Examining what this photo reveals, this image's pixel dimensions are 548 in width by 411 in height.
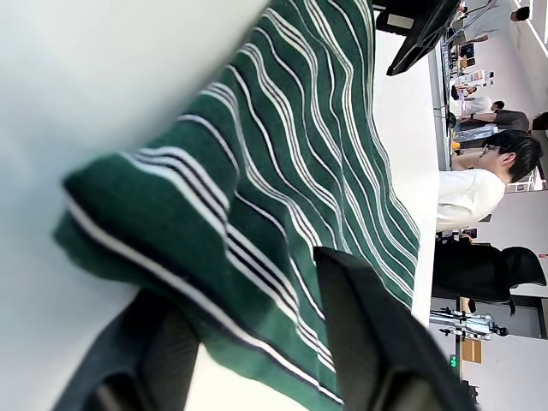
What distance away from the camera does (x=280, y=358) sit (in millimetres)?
115

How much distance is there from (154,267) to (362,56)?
0.768 feet

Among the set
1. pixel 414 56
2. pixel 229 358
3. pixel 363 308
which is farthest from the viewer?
pixel 414 56

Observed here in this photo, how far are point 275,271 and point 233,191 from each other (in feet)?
0.129

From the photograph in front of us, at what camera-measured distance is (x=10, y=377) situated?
2.57 inches

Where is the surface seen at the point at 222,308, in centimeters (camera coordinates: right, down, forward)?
(-1.7, 2.9, 9.0)

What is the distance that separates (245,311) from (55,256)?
6.2cm

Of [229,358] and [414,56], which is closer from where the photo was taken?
[229,358]

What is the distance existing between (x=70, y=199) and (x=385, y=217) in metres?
0.255

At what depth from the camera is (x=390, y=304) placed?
0.066m

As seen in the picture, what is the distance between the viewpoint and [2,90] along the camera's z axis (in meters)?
0.066

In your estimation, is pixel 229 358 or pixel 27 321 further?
pixel 229 358

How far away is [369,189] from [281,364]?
17.0 centimetres

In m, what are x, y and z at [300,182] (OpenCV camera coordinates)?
(0.017, -0.024, 0.145)

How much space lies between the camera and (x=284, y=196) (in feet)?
0.448

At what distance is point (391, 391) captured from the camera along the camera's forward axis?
0.055 m

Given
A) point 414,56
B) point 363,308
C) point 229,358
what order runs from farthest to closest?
1. point 414,56
2. point 229,358
3. point 363,308

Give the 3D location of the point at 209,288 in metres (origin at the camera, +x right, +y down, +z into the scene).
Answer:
(-0.020, 0.020, 0.085)

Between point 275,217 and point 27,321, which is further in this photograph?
point 275,217

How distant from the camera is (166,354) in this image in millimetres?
67

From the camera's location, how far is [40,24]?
2.86 inches

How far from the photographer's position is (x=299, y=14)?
16.0 centimetres

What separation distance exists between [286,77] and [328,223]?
3.41 inches
